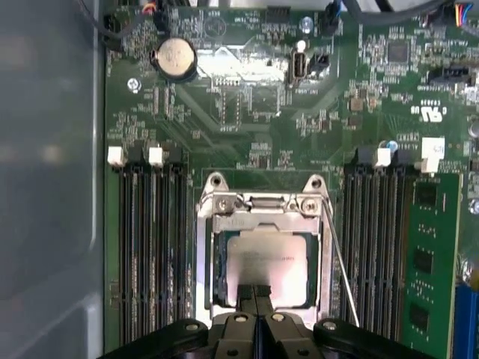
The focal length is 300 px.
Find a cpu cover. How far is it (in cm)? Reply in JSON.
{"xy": [262, 218], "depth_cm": 16.0}
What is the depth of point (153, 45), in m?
0.163
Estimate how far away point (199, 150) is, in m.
0.165
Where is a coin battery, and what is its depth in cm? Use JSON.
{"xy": [174, 56], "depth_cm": 15.8}
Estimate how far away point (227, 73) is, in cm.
16.4
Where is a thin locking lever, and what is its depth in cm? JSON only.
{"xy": [338, 258], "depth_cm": 16.6}
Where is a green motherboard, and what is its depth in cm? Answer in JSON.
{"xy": [247, 120], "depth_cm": 16.5}
